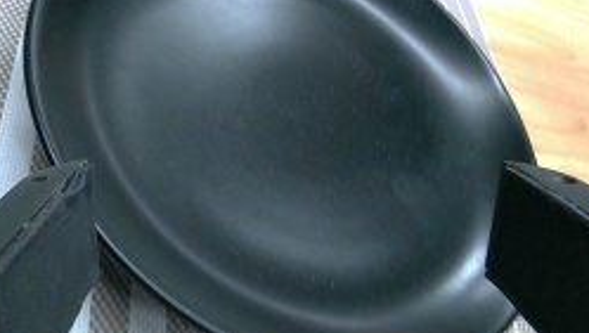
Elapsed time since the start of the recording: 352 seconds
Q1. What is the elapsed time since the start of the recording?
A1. 352 seconds

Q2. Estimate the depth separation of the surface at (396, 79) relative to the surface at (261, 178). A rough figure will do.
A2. 0.06m

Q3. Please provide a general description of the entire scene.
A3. A dark, glossy plate with a raised rim fills most of the view and rests on a woven placemat with grey and white bands. A light wooden surface is visible in the upper right corner. Two dark gripper fingers appear at the left and right edges of the image.

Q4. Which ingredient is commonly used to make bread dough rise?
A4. Yeast

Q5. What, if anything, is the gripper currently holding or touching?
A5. The gripper does not appear to be holding anything.

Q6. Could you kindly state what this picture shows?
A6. The picture shows a close view of an empty dark plate on a grey and white placemat, with a gripper's two fingers at the sides.

